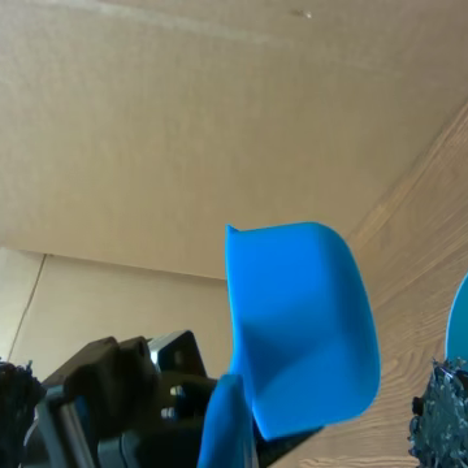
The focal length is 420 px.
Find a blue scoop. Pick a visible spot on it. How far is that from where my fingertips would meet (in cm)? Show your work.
Where the fingertips would meet: at (230, 386), depth ≈ 9.5 cm
Blue scoop: at (306, 352), depth ≈ 13.9 cm
Ahead = object depth − fingertip depth = 13.9 − 9.5 = 4.4 cm
Right of the fingertips ≈ 2.5 cm
Down from the fingertips ≈ 0.5 cm
Total distance = √(ahead² + right² + down²) = √(4.4² + 2.5² + 0.5²) = 5.1 cm
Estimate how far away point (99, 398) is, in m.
0.175
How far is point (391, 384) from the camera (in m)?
0.586
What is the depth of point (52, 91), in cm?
53.1
